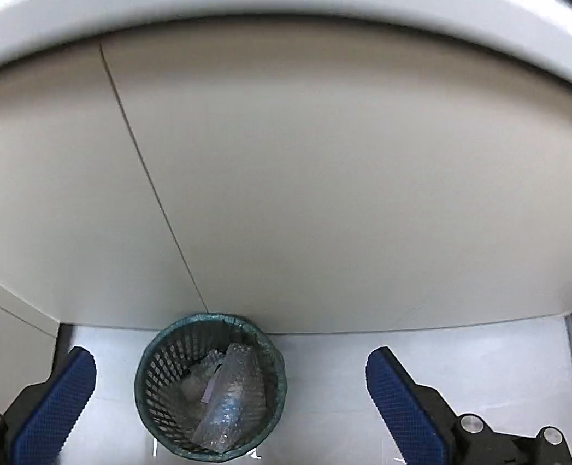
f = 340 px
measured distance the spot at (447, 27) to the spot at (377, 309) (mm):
453
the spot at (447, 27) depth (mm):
126
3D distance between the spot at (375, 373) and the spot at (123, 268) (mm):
366
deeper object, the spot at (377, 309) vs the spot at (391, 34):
spot at (377, 309)
